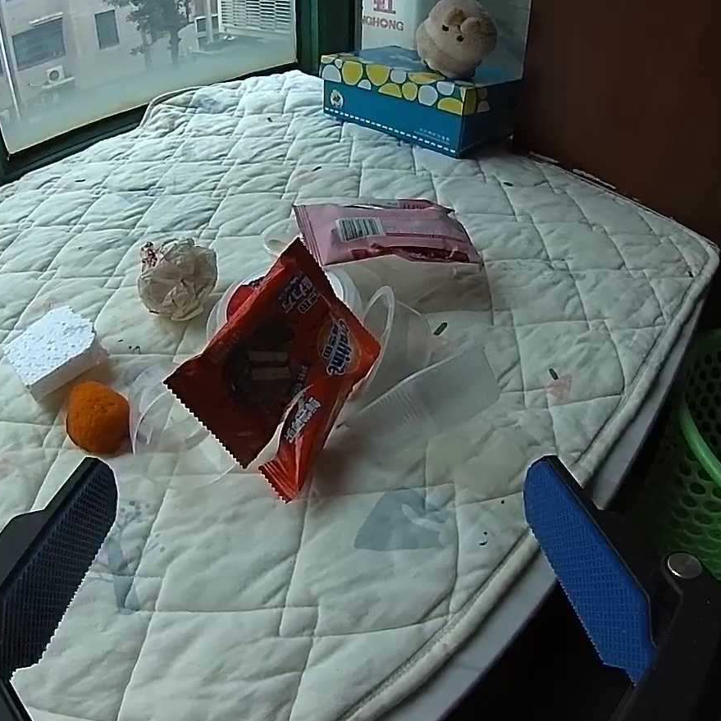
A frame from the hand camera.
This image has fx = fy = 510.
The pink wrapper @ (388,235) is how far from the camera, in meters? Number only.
0.34

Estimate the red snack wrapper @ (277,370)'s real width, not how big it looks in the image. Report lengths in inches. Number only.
3

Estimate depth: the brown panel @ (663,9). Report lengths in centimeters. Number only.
35

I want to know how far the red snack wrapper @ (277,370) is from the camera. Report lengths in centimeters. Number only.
25

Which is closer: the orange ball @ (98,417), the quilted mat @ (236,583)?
quilted mat

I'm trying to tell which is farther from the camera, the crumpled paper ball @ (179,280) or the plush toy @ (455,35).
plush toy

